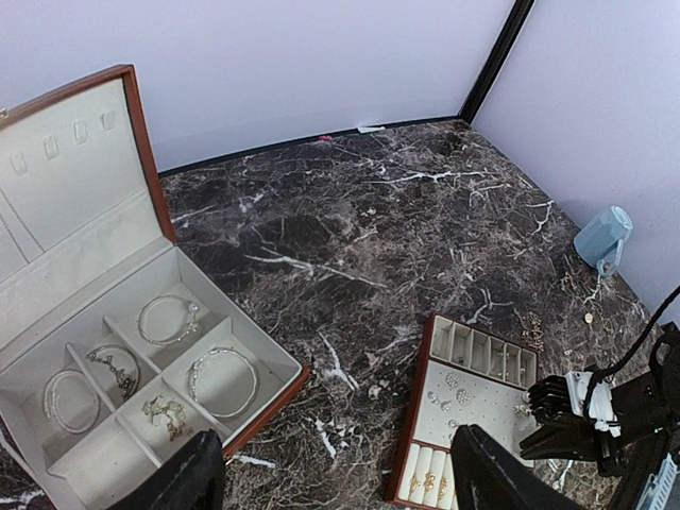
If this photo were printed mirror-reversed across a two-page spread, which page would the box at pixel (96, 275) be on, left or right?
right

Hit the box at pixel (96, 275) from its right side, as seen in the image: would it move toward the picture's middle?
no

